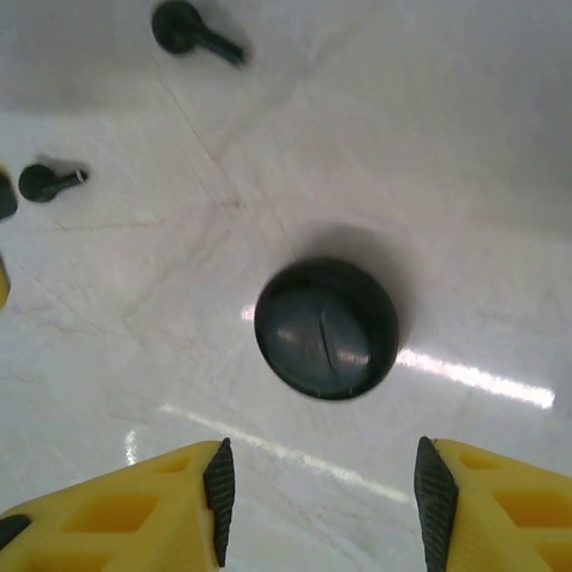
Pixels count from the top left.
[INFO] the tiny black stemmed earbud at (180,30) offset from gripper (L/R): 43 mm to the left.
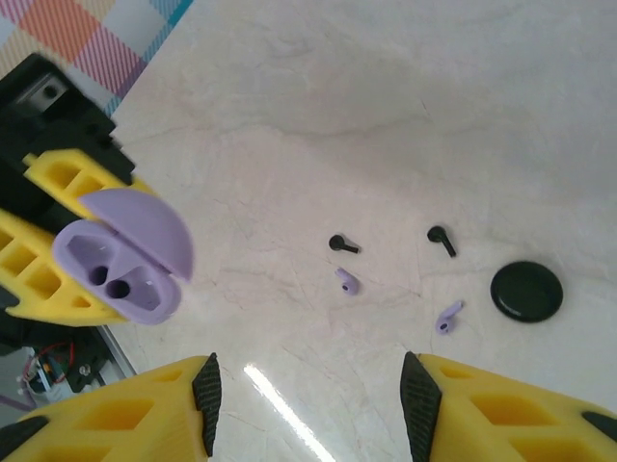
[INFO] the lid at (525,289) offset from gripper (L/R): 169 mm to the right.
